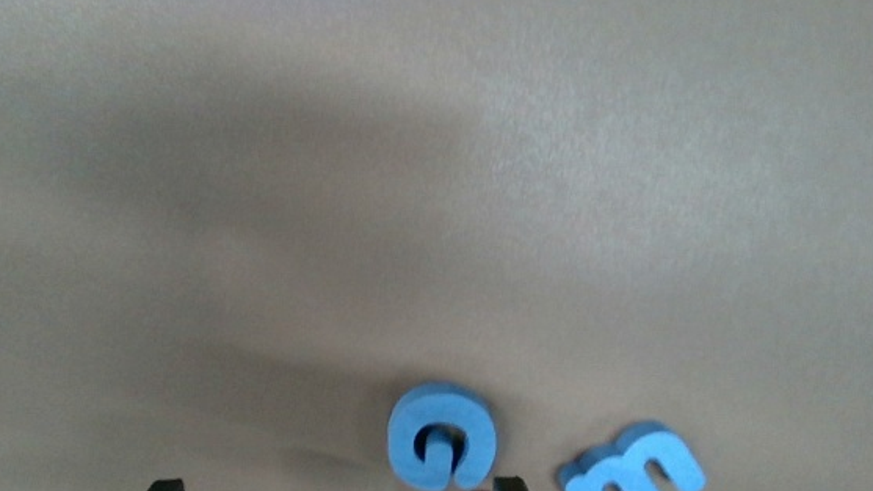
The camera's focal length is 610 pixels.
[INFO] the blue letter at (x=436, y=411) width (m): 0.032
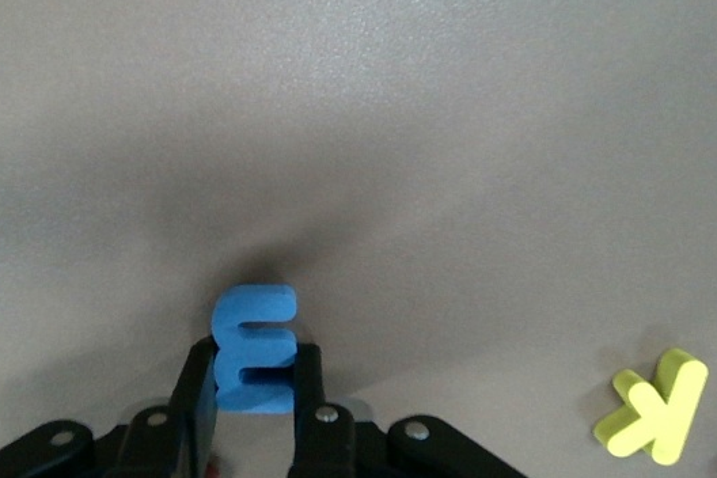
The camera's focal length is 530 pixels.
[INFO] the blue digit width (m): 0.021
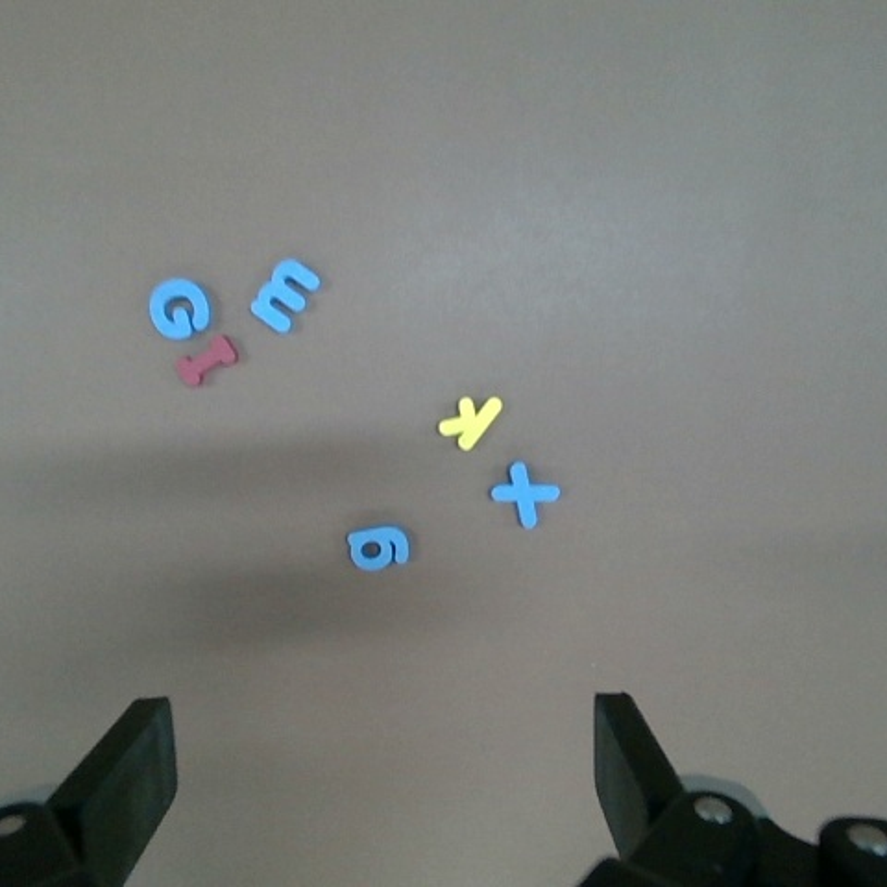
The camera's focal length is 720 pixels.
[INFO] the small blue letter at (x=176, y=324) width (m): 0.032
